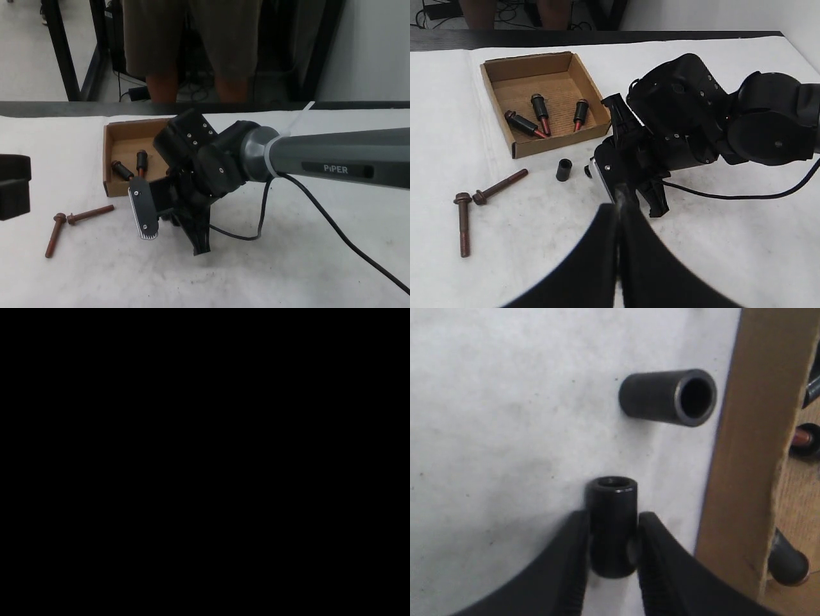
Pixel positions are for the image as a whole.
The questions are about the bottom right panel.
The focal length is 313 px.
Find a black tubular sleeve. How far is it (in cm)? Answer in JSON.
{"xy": [613, 499], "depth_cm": 10.6}
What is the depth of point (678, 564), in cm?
8.1
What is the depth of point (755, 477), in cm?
12.3
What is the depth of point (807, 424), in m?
0.160
